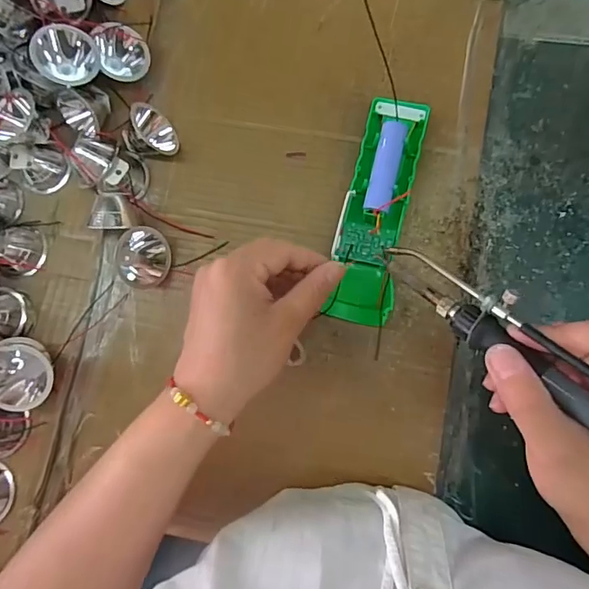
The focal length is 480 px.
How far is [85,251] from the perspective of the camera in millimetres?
360

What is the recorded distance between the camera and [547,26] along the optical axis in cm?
33.3

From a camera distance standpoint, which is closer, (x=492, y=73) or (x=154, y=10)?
(x=492, y=73)

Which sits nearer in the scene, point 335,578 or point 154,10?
point 335,578

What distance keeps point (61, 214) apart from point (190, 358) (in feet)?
0.60

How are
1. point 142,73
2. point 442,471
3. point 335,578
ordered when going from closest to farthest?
point 335,578 < point 442,471 < point 142,73

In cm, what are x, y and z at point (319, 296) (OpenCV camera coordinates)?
(1.5, 0.0, 28.8)

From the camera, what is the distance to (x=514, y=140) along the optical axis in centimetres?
33.7

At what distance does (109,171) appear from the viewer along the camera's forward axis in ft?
1.12

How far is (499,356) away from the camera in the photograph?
0.24 metres

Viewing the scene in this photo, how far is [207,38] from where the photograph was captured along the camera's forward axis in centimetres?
36.8

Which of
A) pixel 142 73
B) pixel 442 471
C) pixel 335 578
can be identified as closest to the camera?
pixel 335 578

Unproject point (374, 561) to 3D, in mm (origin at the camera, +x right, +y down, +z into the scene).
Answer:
(38, 124, 235)

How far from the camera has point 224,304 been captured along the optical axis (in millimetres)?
261

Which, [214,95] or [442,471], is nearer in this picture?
[442,471]

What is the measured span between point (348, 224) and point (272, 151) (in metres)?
0.09

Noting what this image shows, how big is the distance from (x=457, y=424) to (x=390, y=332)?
7.7cm

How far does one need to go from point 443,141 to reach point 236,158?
0.16 m

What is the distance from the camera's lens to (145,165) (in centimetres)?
37.0

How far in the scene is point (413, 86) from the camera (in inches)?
13.53

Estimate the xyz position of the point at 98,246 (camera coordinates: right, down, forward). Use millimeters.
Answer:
(-147, -39, 361)

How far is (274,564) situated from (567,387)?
0.536 ft

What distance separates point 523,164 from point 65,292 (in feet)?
1.15
